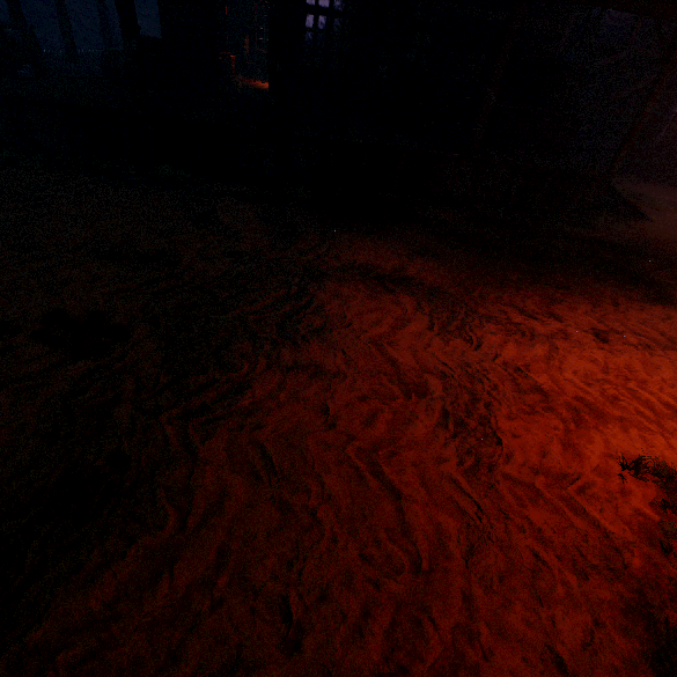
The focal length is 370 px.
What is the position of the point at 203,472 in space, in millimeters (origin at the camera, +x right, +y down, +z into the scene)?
(-887, 877, 2400)

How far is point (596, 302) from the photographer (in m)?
5.26

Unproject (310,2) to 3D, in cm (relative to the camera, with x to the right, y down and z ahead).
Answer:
(-110, -1327, 1490)

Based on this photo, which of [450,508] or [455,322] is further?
[455,322]

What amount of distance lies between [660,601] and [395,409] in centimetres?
196

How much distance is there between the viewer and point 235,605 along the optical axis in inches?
73.4

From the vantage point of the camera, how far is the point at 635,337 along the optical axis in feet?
15.1

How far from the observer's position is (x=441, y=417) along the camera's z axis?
10.3ft

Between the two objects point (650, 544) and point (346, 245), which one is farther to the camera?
point (346, 245)

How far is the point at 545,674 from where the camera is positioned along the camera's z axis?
71.3 inches

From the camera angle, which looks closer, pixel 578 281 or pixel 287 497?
pixel 287 497

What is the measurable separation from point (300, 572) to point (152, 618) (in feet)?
2.46

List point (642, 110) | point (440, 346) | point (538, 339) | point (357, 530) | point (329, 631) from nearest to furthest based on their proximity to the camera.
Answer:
point (329, 631), point (357, 530), point (440, 346), point (538, 339), point (642, 110)

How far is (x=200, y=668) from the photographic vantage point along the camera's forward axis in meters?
1.67

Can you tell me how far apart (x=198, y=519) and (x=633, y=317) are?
224 inches

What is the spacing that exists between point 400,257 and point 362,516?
4055 millimetres

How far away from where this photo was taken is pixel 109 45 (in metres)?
13.6

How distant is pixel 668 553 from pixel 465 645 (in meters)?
1.60

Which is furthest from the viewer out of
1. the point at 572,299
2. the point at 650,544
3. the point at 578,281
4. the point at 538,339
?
the point at 578,281

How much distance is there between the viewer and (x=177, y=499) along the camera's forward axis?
7.46 ft

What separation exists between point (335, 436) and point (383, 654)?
4.33ft

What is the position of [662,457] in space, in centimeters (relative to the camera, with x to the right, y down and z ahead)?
(267, 98, 306)

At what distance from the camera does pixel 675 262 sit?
7.05m
